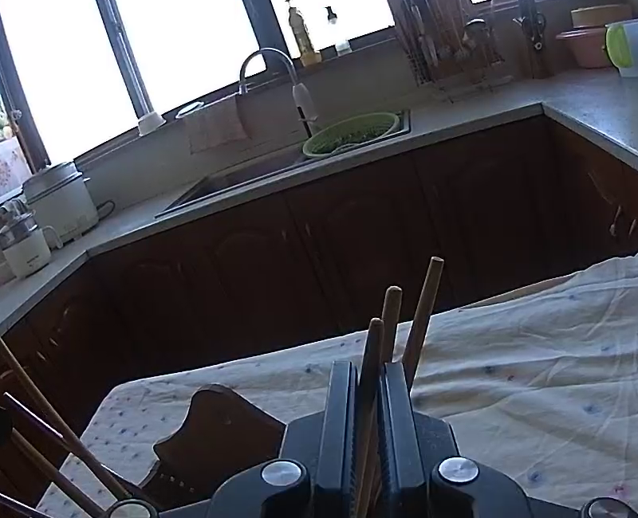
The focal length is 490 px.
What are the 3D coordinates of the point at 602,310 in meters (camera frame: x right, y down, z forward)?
(0.269, 0.051, 0.412)

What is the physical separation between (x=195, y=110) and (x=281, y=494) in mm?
1917

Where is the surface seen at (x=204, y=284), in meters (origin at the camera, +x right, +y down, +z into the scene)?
(-0.347, 0.076, 1.465)

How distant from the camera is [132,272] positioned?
1.493 m

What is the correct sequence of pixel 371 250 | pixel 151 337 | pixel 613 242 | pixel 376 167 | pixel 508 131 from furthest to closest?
1. pixel 151 337
2. pixel 371 250
3. pixel 376 167
4. pixel 508 131
5. pixel 613 242

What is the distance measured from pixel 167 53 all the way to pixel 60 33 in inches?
24.24

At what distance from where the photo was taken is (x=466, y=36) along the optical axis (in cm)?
135.3

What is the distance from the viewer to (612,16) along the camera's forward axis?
1.225 m

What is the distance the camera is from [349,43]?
5.610 ft

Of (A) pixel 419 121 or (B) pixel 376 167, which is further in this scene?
(A) pixel 419 121

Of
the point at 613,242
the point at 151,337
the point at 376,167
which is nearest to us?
the point at 613,242

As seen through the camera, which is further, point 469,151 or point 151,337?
point 151,337

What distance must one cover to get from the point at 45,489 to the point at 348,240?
108.5 centimetres

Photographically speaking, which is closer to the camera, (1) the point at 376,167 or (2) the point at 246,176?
(1) the point at 376,167

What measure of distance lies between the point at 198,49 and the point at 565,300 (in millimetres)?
1893

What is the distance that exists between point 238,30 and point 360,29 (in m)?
0.510

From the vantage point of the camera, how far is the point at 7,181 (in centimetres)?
196.6

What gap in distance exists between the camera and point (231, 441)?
0.215 m

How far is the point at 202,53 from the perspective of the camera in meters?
1.915

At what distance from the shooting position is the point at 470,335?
466 mm

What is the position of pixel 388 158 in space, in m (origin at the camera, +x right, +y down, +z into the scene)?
(0.175, -0.255, 1.217)

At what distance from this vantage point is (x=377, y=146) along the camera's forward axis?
1.227m

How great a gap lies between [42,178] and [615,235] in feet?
6.223
